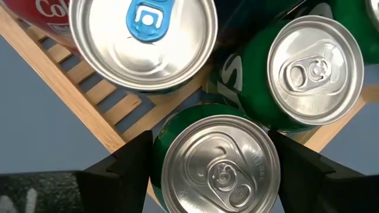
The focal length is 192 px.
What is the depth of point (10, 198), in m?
0.037
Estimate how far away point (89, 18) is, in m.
0.064
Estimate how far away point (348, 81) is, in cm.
9.2
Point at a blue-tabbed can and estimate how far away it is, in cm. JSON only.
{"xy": [143, 41], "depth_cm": 6.5}
